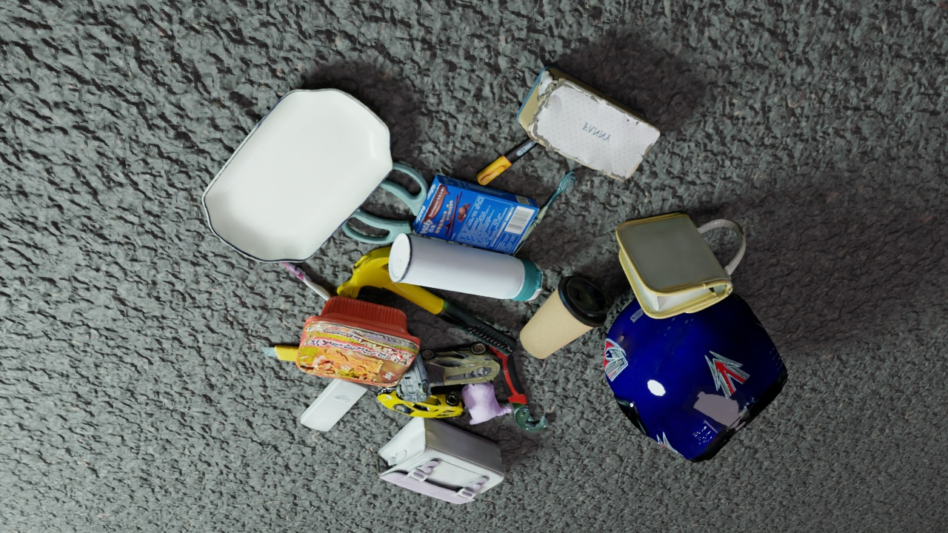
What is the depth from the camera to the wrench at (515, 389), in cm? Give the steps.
Edges: (491, 346), (537, 431)
Real span across the view ≈ 17.2 cm
Span in the image = √((537 − 491)² + (431 − 346)²) = 97 px
Focal length ≈ 680 px
Depth = focal length × real span / span in the image = 680 × 17.2 / 97 = 120.6 cm
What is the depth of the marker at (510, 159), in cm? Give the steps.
Edges: (477, 182), (533, 139)
Real span across the view ≈ 9.3 cm
Span in the image = √((533 − 477)² + (182 − 139)²) = 71 px
Depth = focal length × real span / span in the image = 680 × 9.3 / 71 = 89.1 cm
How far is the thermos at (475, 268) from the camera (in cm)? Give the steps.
Edges: (388, 255), (542, 281)
Real span across the view ≈ 22.0 cm
Span in the image = √((542 − 388)² + (281 − 255)²) = 156 px
Depth = focal length × real span / span in the image = 680 × 22.0 / 156 = 95.9 cm
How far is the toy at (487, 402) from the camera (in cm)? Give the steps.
Edges: (469, 421), (512, 409)
Real span across the view ≈ 7.9 cm
Span in the image = √((512 − 469)² + (421 − 409)²) = 45 px
Depth = focal length × real span / span in the image = 680 × 7.9 / 45 = 119.4 cm
